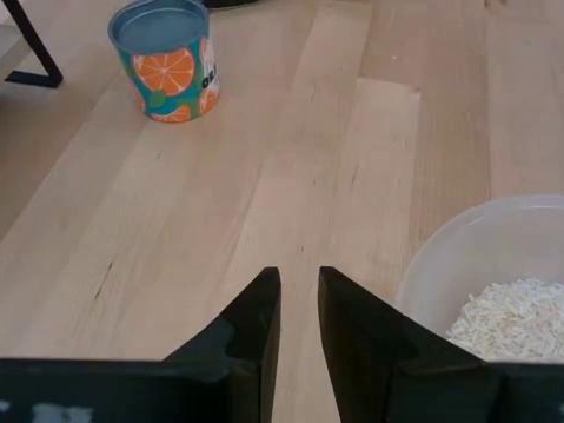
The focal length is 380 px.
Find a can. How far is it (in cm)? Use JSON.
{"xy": [159, 38], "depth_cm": 24.8}
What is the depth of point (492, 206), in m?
0.174
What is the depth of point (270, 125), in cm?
26.8
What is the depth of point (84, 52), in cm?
32.2
